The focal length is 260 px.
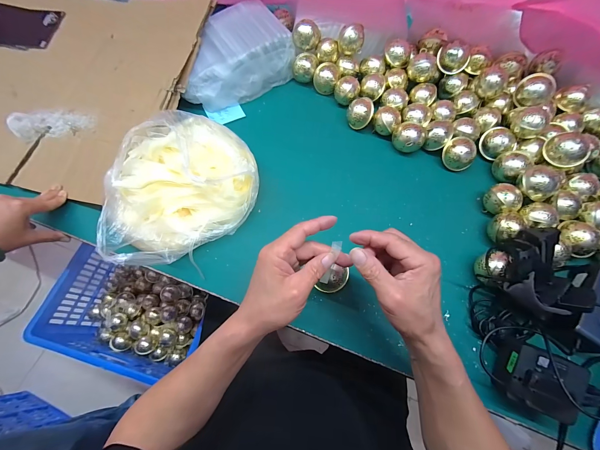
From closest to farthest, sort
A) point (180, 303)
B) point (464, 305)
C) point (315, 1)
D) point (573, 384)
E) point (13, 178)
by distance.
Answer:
1. point (573, 384)
2. point (464, 305)
3. point (13, 178)
4. point (315, 1)
5. point (180, 303)

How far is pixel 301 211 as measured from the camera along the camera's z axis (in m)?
0.507

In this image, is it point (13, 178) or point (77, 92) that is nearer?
point (13, 178)

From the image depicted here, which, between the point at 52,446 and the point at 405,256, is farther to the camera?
the point at 52,446

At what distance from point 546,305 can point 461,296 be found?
0.359 feet

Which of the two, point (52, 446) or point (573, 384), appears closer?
point (573, 384)

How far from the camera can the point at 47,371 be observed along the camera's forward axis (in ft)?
4.071

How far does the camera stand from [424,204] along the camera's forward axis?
515mm

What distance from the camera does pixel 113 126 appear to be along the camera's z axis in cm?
54.3

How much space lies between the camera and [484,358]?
408 mm

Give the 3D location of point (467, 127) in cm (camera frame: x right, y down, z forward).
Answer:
(34.3, -19.9, 53.9)

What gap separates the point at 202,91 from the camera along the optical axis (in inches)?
22.29

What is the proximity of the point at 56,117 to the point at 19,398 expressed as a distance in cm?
131.1

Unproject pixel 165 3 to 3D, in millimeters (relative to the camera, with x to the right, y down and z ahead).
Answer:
(-337, -557, 664)

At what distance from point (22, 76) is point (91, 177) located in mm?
381

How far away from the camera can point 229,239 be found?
1.556 ft

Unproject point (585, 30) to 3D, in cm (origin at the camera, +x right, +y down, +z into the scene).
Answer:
(69.0, -46.9, 63.8)

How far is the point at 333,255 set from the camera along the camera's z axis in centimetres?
31.6

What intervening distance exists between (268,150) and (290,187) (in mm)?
105

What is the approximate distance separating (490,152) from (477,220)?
0.162m

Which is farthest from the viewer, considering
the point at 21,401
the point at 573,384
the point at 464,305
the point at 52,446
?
the point at 21,401

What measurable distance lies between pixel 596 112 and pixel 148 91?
1.011m

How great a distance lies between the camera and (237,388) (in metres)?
0.423
